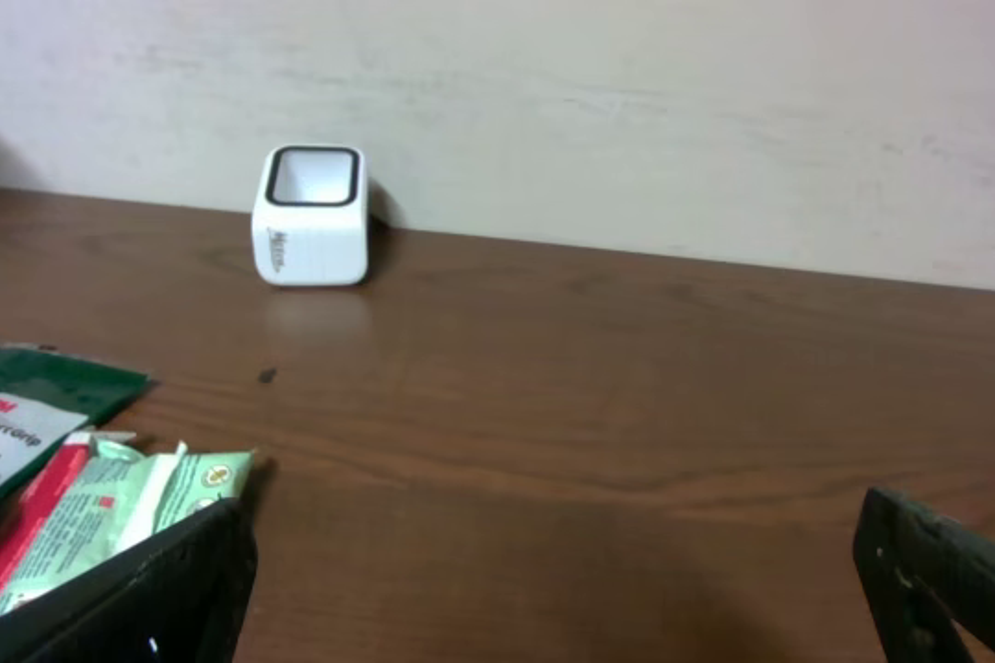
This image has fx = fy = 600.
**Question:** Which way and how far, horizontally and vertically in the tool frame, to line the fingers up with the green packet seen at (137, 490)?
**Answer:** 0.19m to the left, then 0.11m down.

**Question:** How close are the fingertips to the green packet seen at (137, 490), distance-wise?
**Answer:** Approx. 0.26m.

